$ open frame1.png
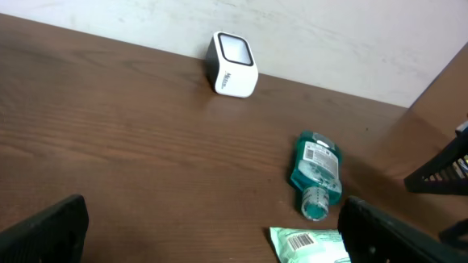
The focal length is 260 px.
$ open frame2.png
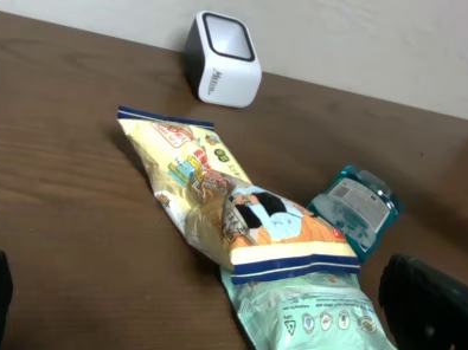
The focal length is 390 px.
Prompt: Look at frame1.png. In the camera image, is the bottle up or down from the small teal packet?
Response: up

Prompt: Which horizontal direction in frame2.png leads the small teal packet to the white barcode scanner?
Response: left

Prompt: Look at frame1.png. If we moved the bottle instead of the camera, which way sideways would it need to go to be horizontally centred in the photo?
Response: left

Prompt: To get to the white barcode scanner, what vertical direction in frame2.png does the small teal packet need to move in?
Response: up

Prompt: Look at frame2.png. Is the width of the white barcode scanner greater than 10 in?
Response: no

